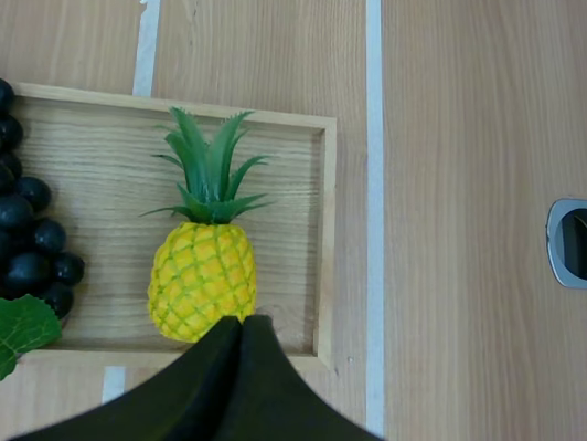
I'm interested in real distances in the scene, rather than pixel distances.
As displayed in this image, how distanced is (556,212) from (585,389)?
0.434 feet

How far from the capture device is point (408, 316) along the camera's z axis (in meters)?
0.300

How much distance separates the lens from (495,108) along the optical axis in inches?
13.20

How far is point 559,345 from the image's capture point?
12.41 inches

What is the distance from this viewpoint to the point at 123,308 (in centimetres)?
26.3

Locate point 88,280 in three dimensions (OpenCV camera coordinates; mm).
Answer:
(-126, 37, 262)

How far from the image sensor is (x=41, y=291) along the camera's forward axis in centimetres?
22.6

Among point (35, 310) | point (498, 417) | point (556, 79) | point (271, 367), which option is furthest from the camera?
point (556, 79)

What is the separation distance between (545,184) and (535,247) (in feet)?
0.169

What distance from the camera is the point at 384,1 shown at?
333 mm

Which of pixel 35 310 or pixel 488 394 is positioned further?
pixel 488 394

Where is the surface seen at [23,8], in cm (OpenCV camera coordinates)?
(-18.4, -14.5, 28.7)

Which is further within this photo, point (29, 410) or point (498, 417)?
point (498, 417)

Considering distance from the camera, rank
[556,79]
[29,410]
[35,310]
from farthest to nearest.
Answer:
[556,79] > [29,410] > [35,310]

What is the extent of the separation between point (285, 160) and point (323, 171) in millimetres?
30

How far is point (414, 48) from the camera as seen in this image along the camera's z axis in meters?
0.332

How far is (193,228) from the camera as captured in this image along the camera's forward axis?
0.755ft

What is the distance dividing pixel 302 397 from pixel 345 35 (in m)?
0.307

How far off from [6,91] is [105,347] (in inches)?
6.27

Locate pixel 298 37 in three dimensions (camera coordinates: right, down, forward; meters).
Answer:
(0.004, -0.137, 0.317)

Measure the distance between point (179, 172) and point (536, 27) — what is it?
316 mm

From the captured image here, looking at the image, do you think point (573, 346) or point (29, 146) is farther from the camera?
point (573, 346)

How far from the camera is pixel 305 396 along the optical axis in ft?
0.234
